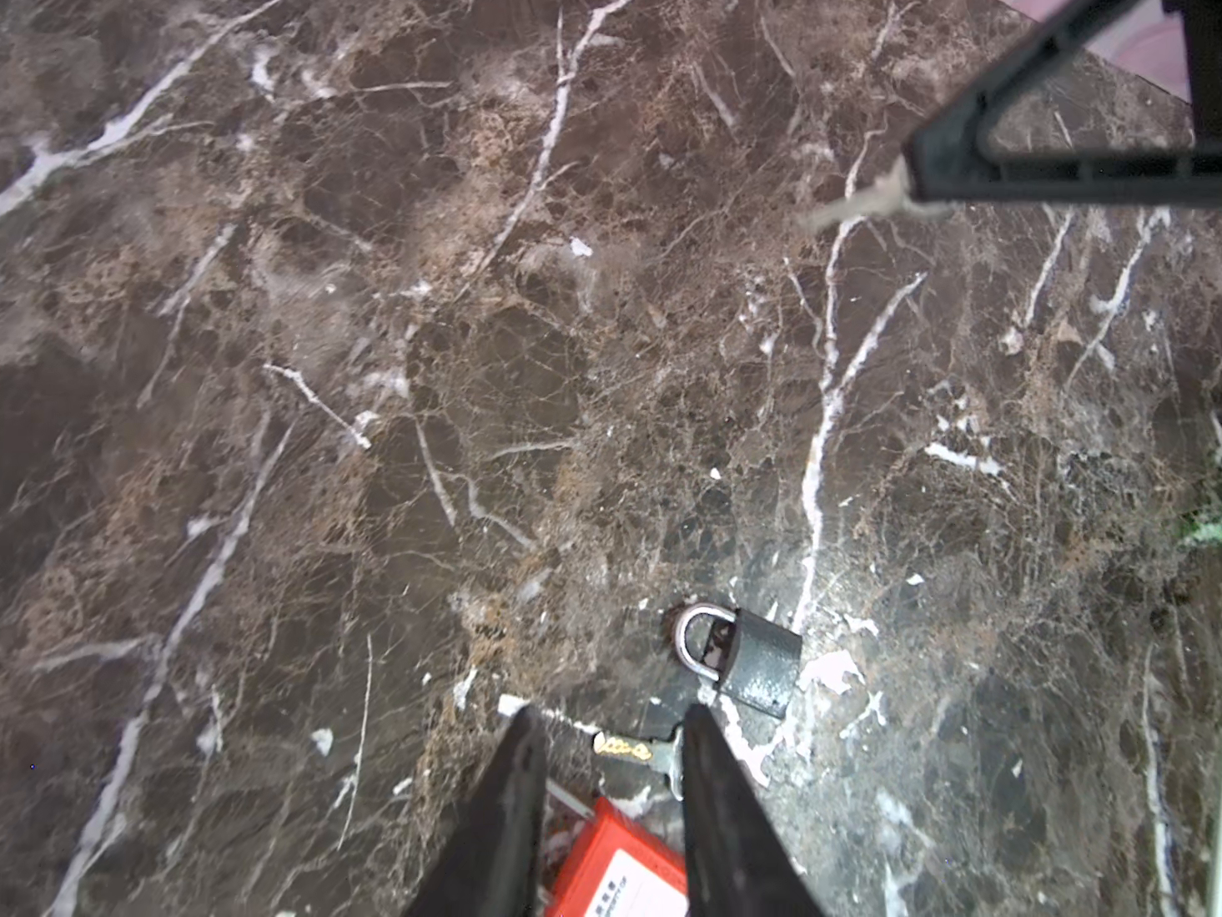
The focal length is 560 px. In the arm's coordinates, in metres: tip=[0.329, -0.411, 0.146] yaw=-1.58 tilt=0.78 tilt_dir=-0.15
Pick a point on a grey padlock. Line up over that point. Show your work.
Grey padlock: at (756, 675)
Spot straight below the gripper: (558, 664)
Offset right in the image ≈ 0.080 m
Offset up in the image ≈ -0.005 m
Image right, in the arm's axes = (cos(yaw), sin(yaw)) = (cos(-1.58), sin(-1.58)) = (-0.009, -1.000)
Image up, in the arm's axes = (-sin(yaw), cos(yaw)) = (1.000, -0.009)
Move = offset right * image right + offset up * image up = 0.080 * (-0.009, -1.000) + (-0.005) * (1.000, -0.009) = (-0.006, -0.080) m
Target = tip + move = (0.329, -0.411) + (-0.006, -0.080) = (0.323, -0.491) m
Distance to move = sqrt((-0.006)^2 + (-0.080)^2) = 0.080 m
Lined up before the move (within 0.02 m)? 0.080 >= 0.02, so no
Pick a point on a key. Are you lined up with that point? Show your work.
Key: at (656, 755)
Spot straight below the gripper: (558, 664)
Offset right in the image ≈ 0.038 m
Offset up in the image ≈ -0.032 m
Image right, in the arm's axes = (cos(yaw), sin(yaw)) = (cos(-1.58), sin(-1.58)) = (-0.009, -1.000)
Image up, in the arm's axes = (-sin(yaw), cos(yaw)) = (1.000, -0.009)
Move = offset right * image right + offset up * image up = 0.038 * (-0.009, -1.000) + (-0.032) * (1.000, -0.009) = (-0.032, -0.038) m
Target = tip + move = (0.329, -0.411) + (-0.032, -0.038) = (0.297, -0.449) m
Distance to move = sqrt((-0.032)^2 + (-0.038)^2) = 0.050 m
Lined up (within 0.02 m)? 0.050 >= 0.02, so no
